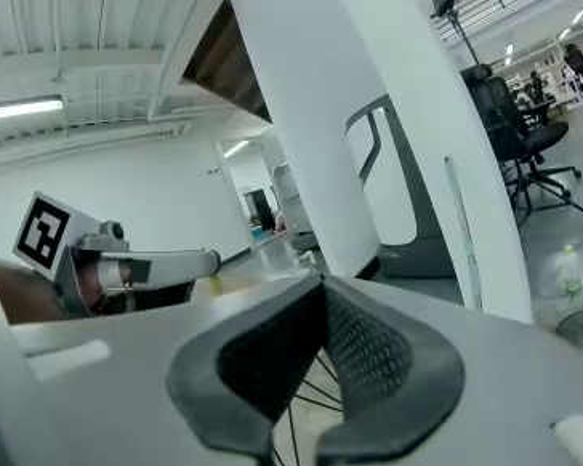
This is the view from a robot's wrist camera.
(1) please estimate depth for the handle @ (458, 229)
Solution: I'd estimate 0.66m.
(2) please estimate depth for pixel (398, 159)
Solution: I'd estimate 1.12m.
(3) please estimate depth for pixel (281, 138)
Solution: I'd estimate 1.41m.
